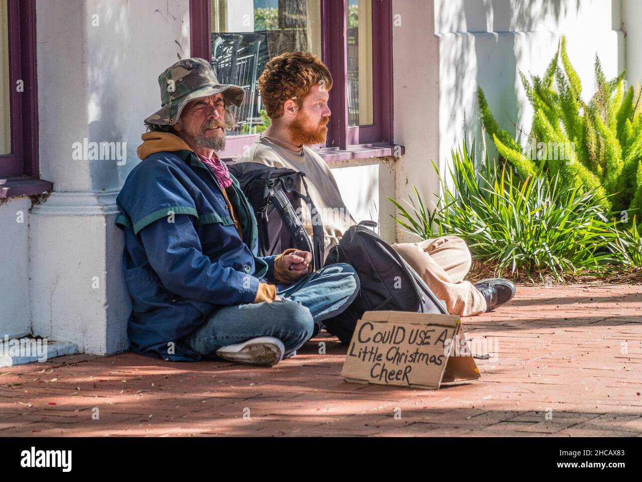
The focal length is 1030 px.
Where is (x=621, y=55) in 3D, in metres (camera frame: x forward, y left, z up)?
(12.77, -3.72, 2.29)

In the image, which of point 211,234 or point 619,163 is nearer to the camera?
point 211,234

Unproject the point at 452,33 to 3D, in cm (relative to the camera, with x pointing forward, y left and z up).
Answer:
(876, -112, 176)

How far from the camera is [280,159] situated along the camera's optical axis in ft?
19.9

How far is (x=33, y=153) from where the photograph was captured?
5.53 meters

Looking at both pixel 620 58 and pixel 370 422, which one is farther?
pixel 620 58

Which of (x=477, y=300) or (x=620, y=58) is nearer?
(x=477, y=300)

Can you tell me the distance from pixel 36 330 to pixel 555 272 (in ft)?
13.4

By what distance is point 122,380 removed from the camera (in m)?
4.90

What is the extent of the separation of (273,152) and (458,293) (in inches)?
56.8

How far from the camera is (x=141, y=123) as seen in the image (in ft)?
18.7

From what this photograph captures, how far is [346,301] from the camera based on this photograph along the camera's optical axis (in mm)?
5445

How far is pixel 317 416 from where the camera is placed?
4.21 meters

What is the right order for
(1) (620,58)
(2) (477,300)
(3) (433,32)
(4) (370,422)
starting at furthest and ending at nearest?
(1) (620,58) > (3) (433,32) > (2) (477,300) > (4) (370,422)

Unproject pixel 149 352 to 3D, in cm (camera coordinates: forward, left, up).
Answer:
(541, 90, -58)

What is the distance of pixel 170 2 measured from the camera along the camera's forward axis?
5857 mm

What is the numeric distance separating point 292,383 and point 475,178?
4346mm

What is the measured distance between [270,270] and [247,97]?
2.05 metres

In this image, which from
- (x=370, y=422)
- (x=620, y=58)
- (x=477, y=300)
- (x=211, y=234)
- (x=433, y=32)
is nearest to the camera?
(x=370, y=422)

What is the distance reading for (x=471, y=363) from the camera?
471cm

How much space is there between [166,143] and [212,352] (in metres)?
1.09

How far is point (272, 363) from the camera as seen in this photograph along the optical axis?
16.9ft

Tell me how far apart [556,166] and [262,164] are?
3.73 meters
